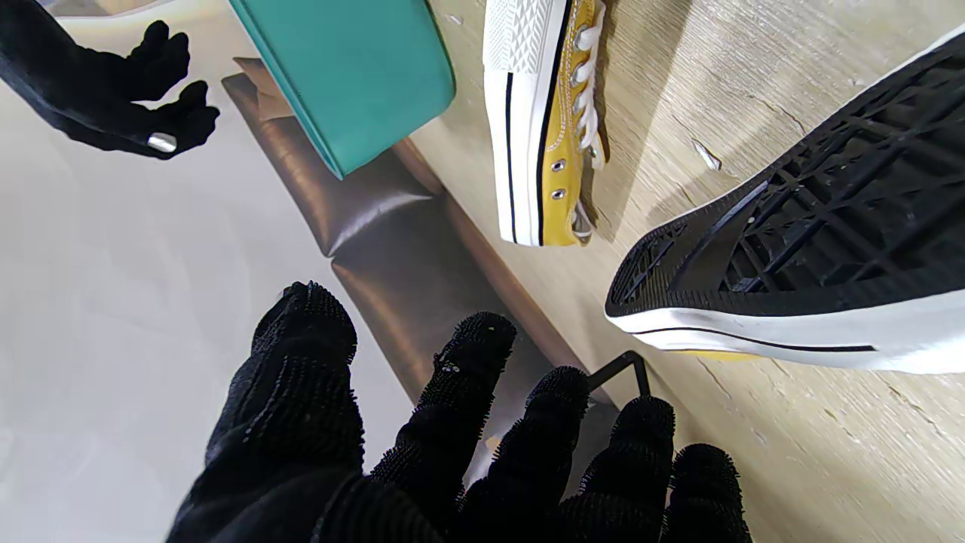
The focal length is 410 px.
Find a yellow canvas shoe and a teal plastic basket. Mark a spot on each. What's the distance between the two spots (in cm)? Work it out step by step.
Yellow canvas shoe: pixel (540, 40), depth ≈ 17.6 cm
Teal plastic basket: pixel (353, 53), depth ≈ 35.4 cm
Offset in the image plane ≈ 16.3 cm
Depth offset = 35.4 − 17.6 = 17.8 cm
Distance = √(offset in the image plane² + depth offset²) = √(16.3² + 17.8²) = 24.1 cm
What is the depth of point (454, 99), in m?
0.450
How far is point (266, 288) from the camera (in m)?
0.633
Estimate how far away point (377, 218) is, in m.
0.683
